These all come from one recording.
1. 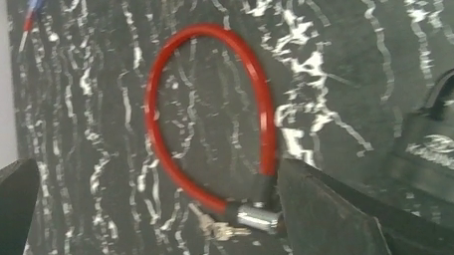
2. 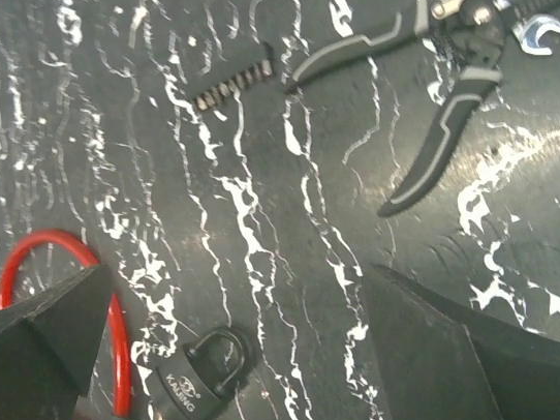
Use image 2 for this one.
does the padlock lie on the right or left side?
left
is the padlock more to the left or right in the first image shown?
right
